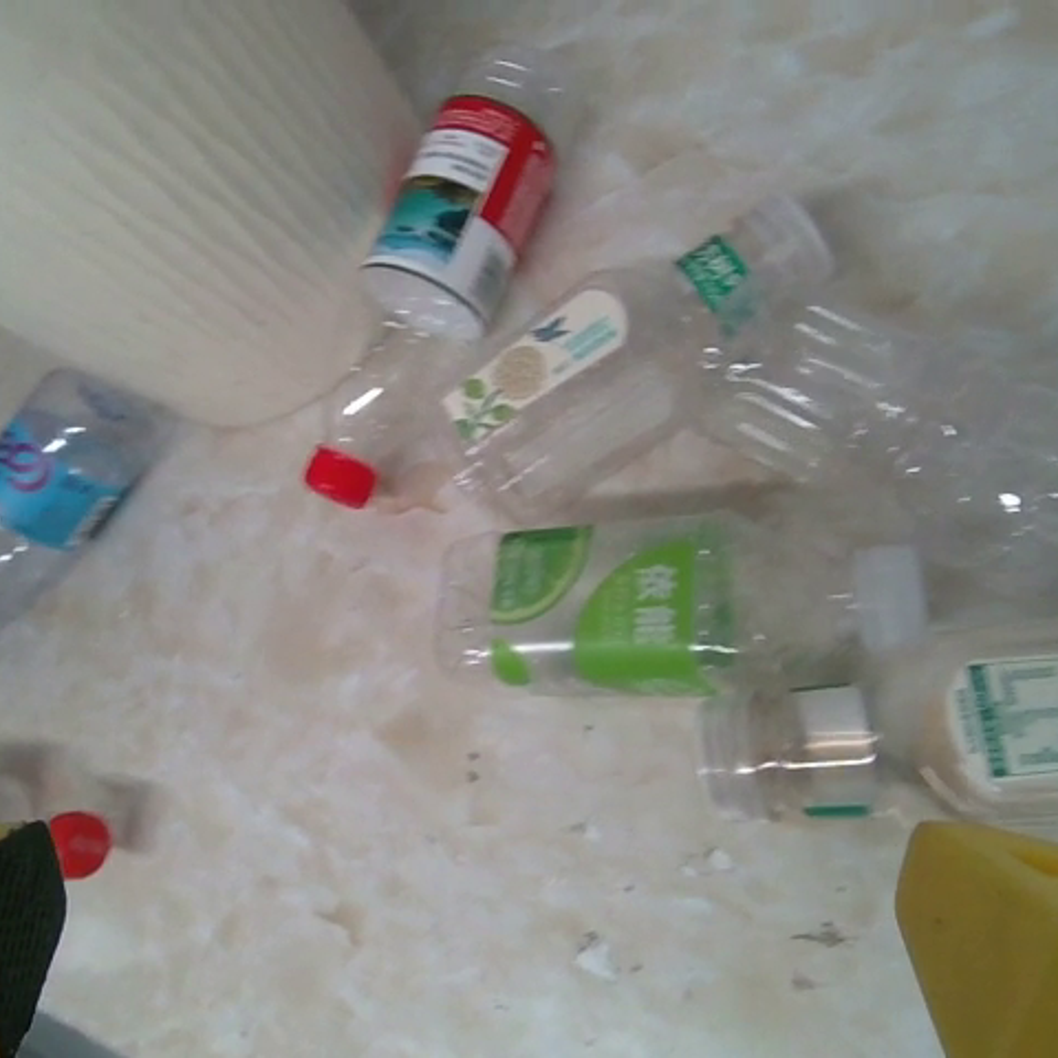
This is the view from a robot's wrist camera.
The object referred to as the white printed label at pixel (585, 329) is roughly 0.078 m long.
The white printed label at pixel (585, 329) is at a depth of 0.322 m.
